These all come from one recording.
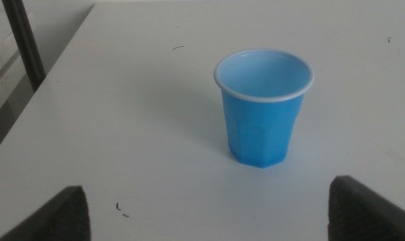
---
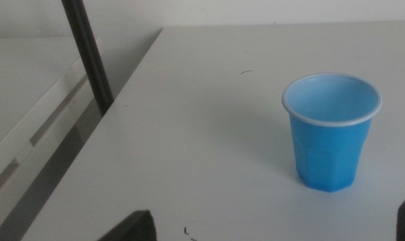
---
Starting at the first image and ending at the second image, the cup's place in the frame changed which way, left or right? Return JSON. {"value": "right"}
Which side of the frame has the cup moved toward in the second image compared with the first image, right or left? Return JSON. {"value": "right"}
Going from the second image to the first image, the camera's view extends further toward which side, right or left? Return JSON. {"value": "right"}
